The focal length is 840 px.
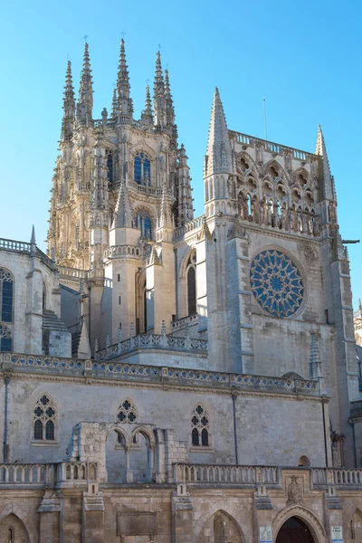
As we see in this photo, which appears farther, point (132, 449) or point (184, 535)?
point (132, 449)

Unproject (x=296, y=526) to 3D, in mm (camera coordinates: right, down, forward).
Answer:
(4186, 9243, 30641)

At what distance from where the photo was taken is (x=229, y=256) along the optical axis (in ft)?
154

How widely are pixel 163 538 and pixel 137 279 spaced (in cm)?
2813

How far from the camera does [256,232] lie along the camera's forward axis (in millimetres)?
49281

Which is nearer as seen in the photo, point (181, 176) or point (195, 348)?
point (195, 348)

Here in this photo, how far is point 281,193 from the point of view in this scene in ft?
171

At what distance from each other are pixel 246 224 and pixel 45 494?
2638 cm

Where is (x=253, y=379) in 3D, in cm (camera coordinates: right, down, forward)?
(332, 493, 3847)

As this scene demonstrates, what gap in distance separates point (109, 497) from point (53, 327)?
20238 mm

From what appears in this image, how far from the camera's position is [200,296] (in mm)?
46750

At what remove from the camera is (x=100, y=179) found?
67.6 m

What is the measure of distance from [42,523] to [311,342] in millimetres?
21443

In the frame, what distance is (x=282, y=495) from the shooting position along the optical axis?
29516 mm

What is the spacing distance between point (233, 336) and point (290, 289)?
6.62 m

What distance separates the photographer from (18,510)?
2520 cm

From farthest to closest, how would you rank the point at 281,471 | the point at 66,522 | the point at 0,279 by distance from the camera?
the point at 0,279 > the point at 281,471 > the point at 66,522

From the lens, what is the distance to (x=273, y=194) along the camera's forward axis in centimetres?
5147

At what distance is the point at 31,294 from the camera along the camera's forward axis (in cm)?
4341

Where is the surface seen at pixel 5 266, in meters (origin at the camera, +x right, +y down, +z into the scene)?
(-8.98, -0.26, 43.31)

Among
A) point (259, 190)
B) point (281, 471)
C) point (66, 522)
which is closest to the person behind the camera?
point (66, 522)

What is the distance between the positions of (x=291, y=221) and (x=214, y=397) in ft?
59.0

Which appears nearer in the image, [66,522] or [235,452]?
[66,522]
